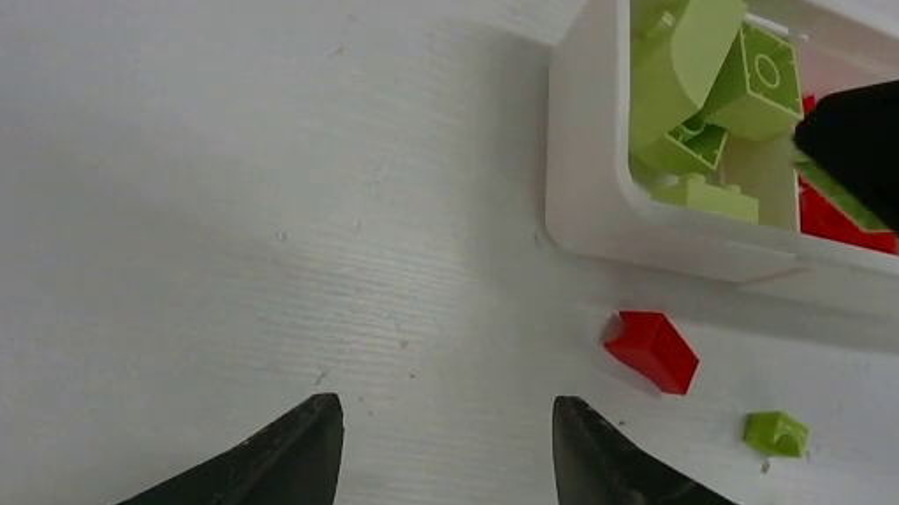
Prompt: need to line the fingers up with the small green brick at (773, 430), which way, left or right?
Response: right

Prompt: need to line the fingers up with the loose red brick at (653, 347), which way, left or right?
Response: right

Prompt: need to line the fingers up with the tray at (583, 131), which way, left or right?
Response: right

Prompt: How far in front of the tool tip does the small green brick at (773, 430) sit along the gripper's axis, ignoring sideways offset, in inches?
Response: 2.1 inches

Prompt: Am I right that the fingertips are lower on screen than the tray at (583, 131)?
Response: yes

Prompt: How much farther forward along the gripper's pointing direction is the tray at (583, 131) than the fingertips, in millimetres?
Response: 103 millimetres

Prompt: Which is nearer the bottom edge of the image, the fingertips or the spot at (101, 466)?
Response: the spot at (101, 466)

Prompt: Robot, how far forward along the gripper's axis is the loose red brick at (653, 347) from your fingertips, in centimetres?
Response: 6.5 centimetres

